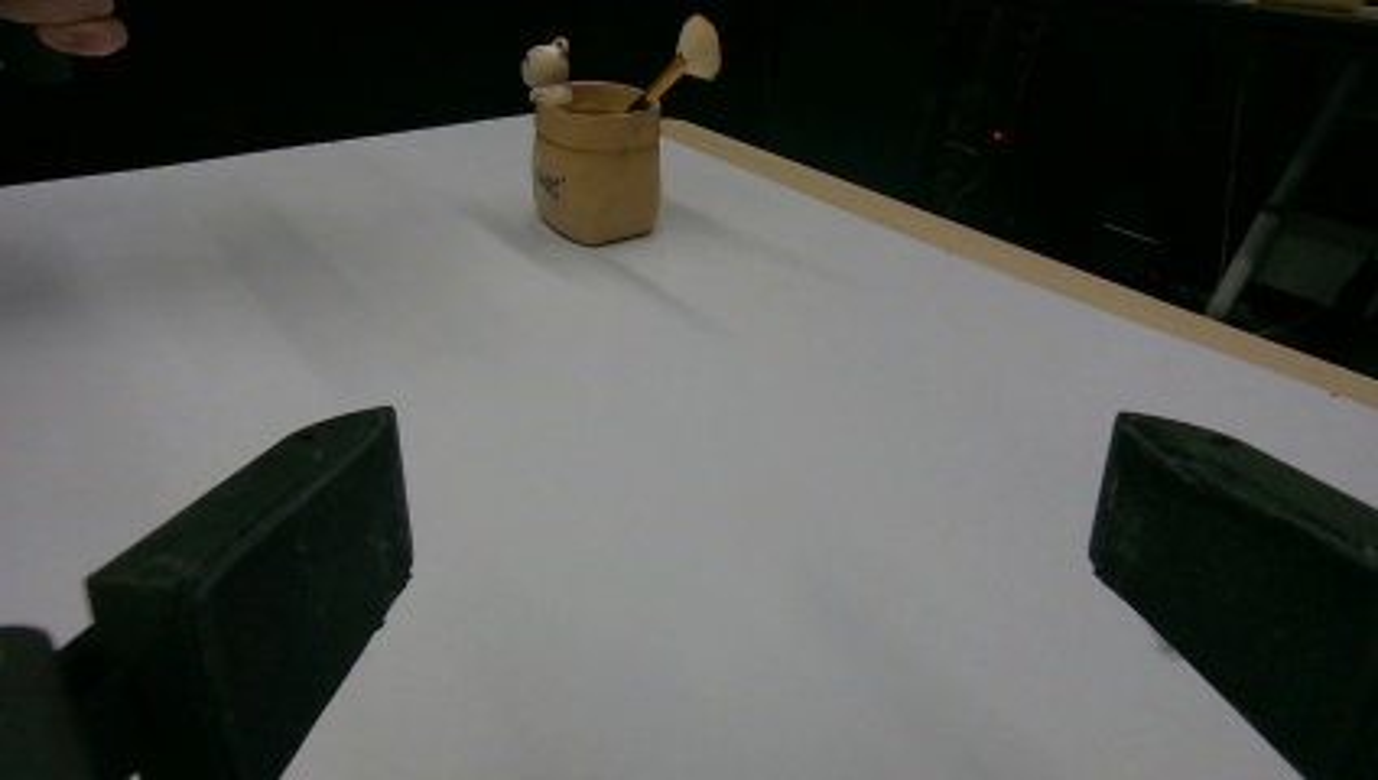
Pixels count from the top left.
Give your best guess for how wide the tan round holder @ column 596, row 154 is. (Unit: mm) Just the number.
72
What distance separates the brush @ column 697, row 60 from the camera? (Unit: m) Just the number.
0.355
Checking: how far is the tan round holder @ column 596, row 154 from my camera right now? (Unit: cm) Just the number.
38.9
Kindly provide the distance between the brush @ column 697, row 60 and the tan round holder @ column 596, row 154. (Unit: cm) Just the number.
7.4
